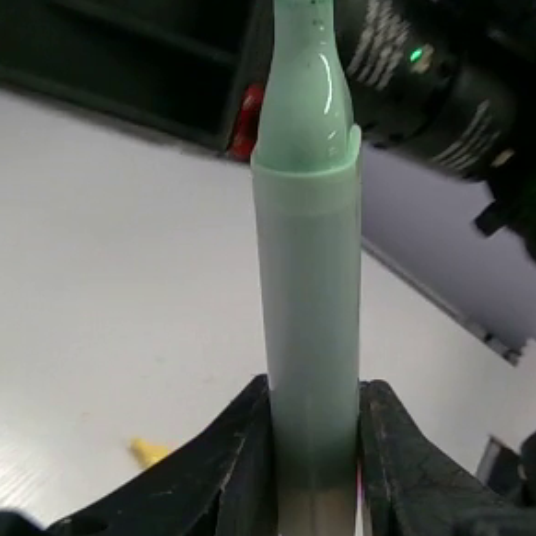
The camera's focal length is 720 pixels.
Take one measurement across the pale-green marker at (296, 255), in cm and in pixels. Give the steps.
Real size: about 1.4 cm
Edge pixels: (258, 255), (360, 255)
Size in the image = 360 - 258 = 102 px
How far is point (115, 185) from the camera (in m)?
0.691
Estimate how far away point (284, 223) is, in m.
0.094
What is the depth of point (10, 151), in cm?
65.1
